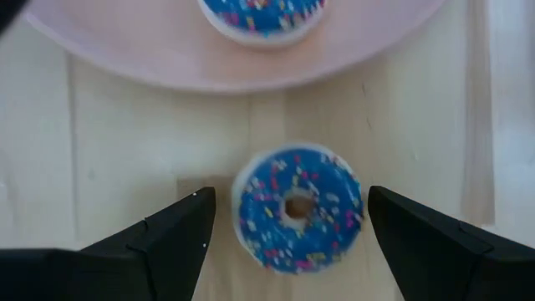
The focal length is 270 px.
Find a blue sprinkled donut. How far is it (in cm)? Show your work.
Pixel: (296, 246)
Edge pixels: (233, 212), (363, 204)
Size in the image = sqrt((363 - 233)^2 + (212 - 204)^2) = 130 px
Real size ≈ 4.5 cm
Distance = focal length * real size / size in the image = 270 * 4.5 / 130 = 9.3 cm
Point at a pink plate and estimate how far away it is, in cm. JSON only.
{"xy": [151, 40], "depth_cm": 9.6}
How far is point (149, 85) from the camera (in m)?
0.108
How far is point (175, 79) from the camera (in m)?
0.091
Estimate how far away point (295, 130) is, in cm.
10.8
